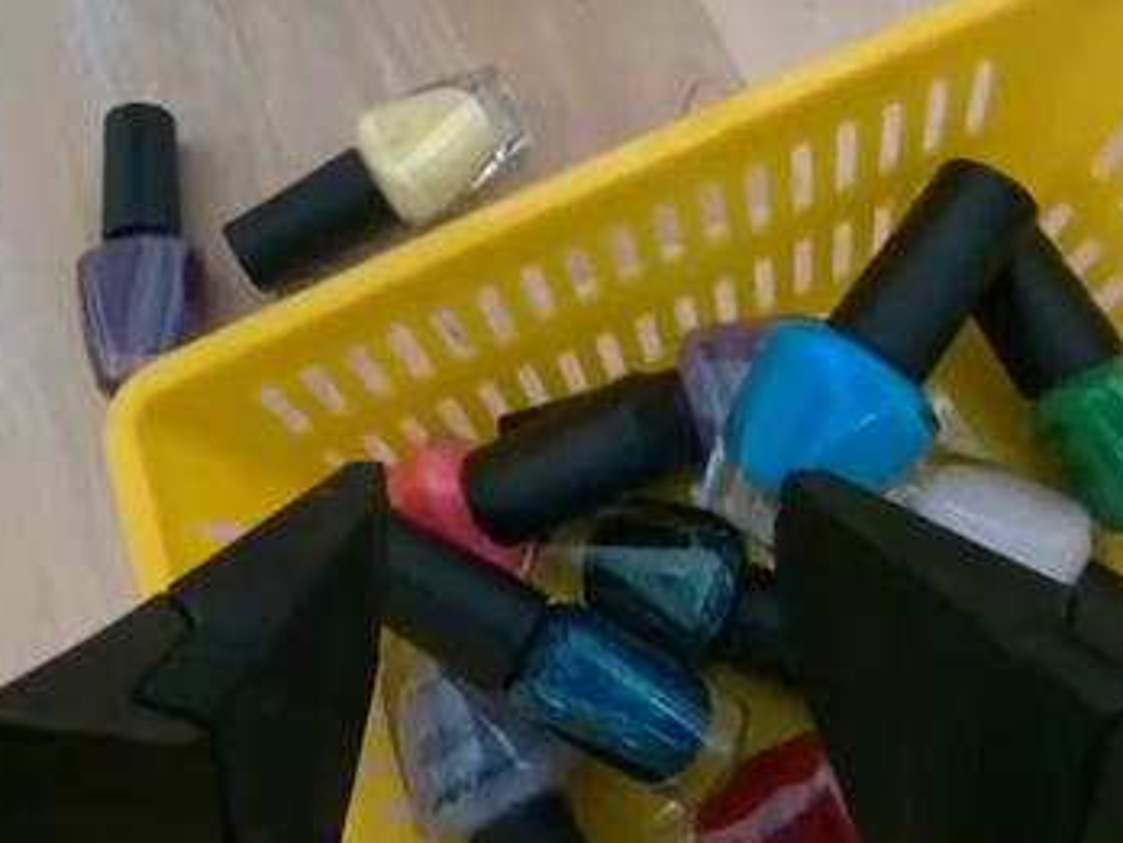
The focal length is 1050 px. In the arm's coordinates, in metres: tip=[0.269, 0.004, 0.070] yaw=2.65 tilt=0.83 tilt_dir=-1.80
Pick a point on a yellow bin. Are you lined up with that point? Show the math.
Yellow bin: pixel (792, 192)
Going straight down, the gripper lands at: (629, 574)
Gap right in the image: about 0.028 m
Gap up in the image: about 0.051 m
Image right, in the arm's axes = (cos(yaw), sin(yaw)) = (cos(2.65), sin(2.65)) = (-0.882, 0.472)
Image up, in the arm's axes = (-sin(yaw), cos(yaw)) = (-0.472, -0.882)
Move = gap right * image right + gap up * image up = 0.028 * (-0.882, 0.472) + 0.051 * (-0.472, -0.882) = (-0.049, -0.032) m
Target = tip + move = (0.269, 0.004) + (-0.049, -0.032) = (0.220, -0.028) m
Length of the move = sqrt((-0.049)^2 + (-0.032)^2) = 0.059 m
Lined up (within 0.02 m)? 0.059 >= 0.02, so no
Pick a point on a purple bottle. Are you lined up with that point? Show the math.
Purple bottle: pixel (133, 269)
Going straight down, the gripper lands at: (629, 574)
Gap right in the image: about -0.094 m
Gap up in the image: about 0.064 m
Image right, in the arm's axes = (cos(yaw), sin(yaw)) = (cos(2.65), sin(2.65)) = (-0.882, 0.472)
Image up, in the arm's axes = (-sin(yaw), cos(yaw)) = (-0.472, -0.882)
Move = gap right * image right + gap up * image up = -0.094 * (-0.882, 0.472) + 0.064 * (-0.472, -0.882) = (0.053, -0.101) m
Target = tip + move = (0.269, 0.004) + (0.053, -0.101) = (0.322, -0.097) m
Length of the move = sqrt(0.053^2 + (-0.101)^2) = 0.114 m
Lined up (within 0.02 m)? 0.114 >= 0.02, so no
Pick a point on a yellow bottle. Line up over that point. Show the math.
Yellow bottle: pixel (375, 172)
Going straight down, the gripper lands at: (629, 574)
Gap right in the image: about -0.045 m
Gap up in the image: about 0.080 m
Image right, in the arm's axes = (cos(yaw), sin(yaw)) = (cos(2.65), sin(2.65)) = (-0.882, 0.472)
Image up, in the arm's axes = (-sin(yaw), cos(yaw)) = (-0.472, -0.882)
Move = gap right * image right + gap up * image up = -0.045 * (-0.882, 0.472) + 0.080 * (-0.472, -0.882) = (0.002, -0.092) m
Target = tip + move = (0.269, 0.004) + (0.002, -0.092) = (0.271, -0.088) m
Length of the move = sqrt(0.002^2 + (-0.092)^2) = 0.092 m
Already lined up (within 0.02 m)? 0.092 >= 0.02, so no
